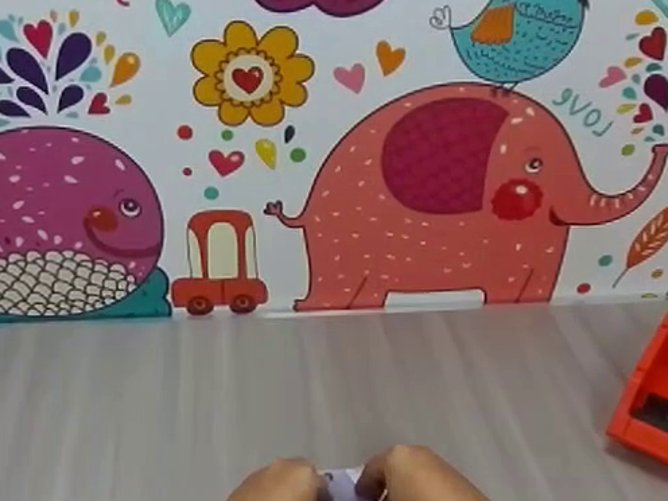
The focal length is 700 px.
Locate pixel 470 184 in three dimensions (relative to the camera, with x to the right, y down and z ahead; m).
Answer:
(0.174, -0.085, 0.930)

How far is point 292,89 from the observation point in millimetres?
833

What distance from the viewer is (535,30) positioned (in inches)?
32.32

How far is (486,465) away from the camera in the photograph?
0.785 metres

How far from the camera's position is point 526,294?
3.417ft

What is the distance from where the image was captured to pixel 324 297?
101.0cm

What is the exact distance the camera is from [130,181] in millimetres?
875

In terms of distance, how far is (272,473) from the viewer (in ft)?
2.056

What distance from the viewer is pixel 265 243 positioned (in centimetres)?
95.2

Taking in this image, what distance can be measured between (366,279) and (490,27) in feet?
1.202

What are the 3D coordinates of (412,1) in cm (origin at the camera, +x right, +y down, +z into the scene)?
(8.6, -27.6, 79.2)

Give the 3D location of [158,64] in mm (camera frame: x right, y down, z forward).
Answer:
(-204, -216, 799)

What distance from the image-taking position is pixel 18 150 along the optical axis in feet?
2.748
